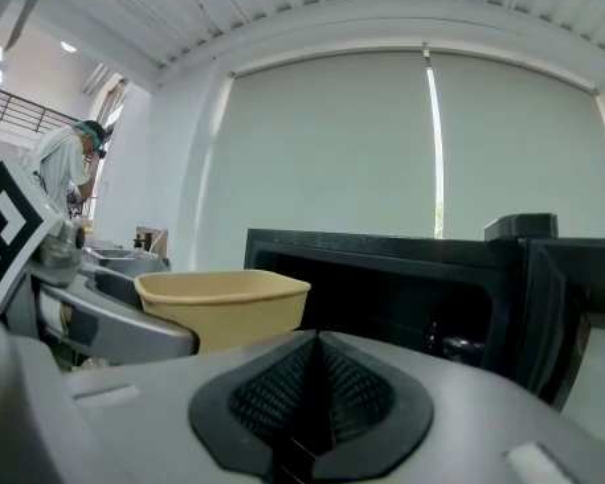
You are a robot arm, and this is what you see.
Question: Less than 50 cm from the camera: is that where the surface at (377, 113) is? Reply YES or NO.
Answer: NO.

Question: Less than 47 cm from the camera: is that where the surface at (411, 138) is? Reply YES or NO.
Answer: NO.

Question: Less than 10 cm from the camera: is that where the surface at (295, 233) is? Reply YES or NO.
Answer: NO.

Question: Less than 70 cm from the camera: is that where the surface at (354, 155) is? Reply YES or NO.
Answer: NO.

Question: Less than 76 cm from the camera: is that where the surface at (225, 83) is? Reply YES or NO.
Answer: NO.

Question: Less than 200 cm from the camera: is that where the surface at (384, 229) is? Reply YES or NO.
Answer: YES.

